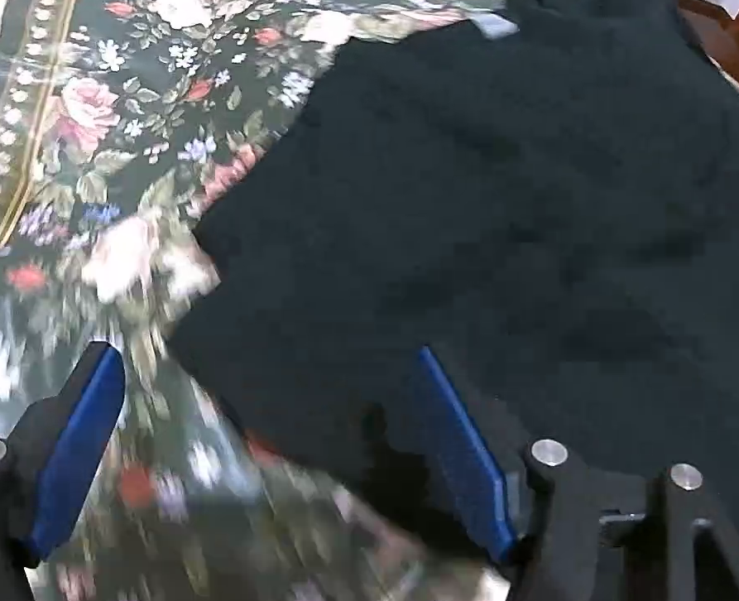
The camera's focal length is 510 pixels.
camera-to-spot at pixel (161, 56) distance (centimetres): 34.1
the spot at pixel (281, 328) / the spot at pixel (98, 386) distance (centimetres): 9.4
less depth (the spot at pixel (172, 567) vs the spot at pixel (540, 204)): spot at pixel (172, 567)
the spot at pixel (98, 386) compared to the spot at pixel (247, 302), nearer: spot at pixel (98, 386)
